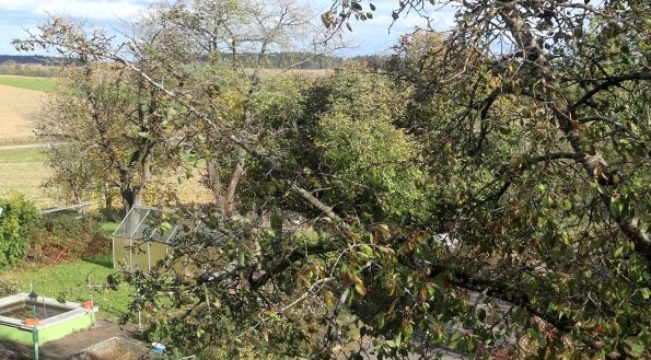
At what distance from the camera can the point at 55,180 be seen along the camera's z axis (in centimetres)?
2945

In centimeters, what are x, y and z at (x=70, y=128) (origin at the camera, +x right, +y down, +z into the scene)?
(-862, -175, 2822)

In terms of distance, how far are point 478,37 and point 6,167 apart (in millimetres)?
48272

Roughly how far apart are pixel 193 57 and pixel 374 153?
19.4ft

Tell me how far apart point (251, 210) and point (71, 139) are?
2314 centimetres

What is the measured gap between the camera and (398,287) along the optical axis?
4770 millimetres

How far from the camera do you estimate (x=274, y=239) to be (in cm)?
567

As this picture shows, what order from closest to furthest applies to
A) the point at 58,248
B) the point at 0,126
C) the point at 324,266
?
the point at 324,266 < the point at 58,248 < the point at 0,126

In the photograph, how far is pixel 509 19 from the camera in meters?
4.85

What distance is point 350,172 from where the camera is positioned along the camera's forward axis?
73.1 ft

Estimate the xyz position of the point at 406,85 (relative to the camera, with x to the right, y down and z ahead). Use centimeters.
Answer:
(110, -129, 1133)

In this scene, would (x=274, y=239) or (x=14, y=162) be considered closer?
(x=274, y=239)

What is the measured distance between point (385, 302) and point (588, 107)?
1.92 m

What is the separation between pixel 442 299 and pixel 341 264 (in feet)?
2.63

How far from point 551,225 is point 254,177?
7.48ft

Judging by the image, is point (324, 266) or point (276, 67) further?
point (276, 67)

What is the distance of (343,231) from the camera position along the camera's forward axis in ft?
16.3

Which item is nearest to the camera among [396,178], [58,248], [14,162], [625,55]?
[625,55]

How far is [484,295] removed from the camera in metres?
5.46

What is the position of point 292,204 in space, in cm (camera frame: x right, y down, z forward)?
(-24, 17, 614)

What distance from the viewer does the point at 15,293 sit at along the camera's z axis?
72.6ft

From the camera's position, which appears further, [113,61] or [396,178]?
[396,178]

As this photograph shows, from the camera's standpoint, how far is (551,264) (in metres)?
5.36
